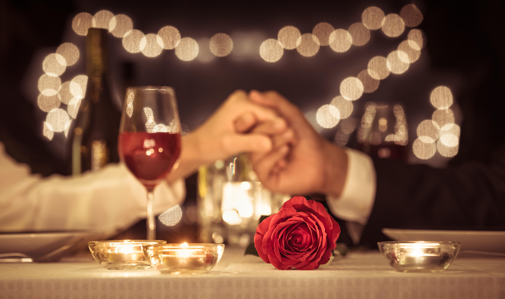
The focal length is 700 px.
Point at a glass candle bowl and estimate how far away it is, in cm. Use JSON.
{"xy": [419, 255], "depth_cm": 67.3}
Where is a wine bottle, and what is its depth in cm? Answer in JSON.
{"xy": [95, 111], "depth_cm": 117.7}
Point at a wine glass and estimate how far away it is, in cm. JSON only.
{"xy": [149, 137], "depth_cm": 86.8}
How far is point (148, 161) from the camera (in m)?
0.873
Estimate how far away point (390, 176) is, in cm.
109.9
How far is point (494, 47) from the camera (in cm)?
165.7
